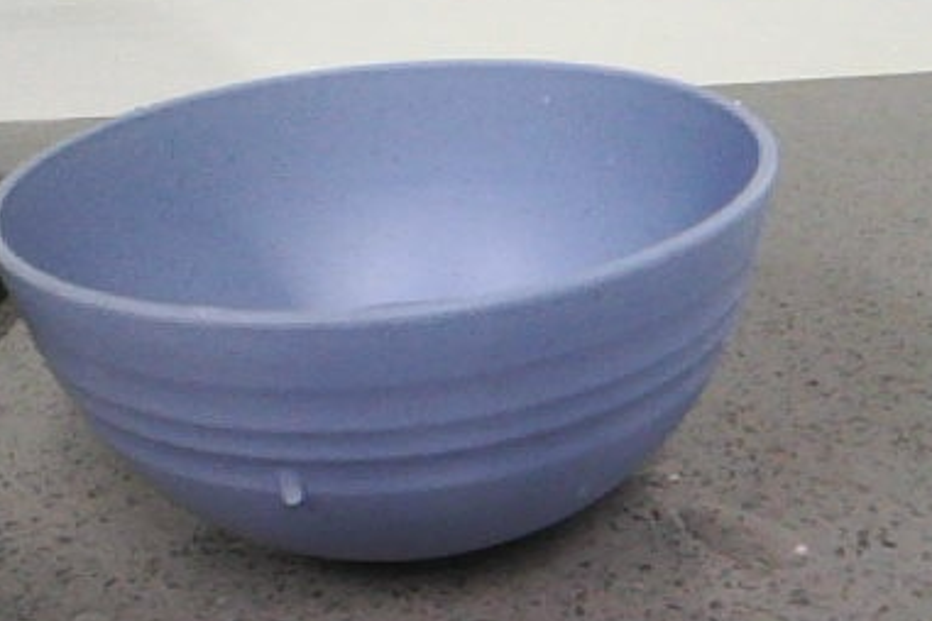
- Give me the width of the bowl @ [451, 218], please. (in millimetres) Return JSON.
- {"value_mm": 120}
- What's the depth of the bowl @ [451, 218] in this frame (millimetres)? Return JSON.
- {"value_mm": 306}
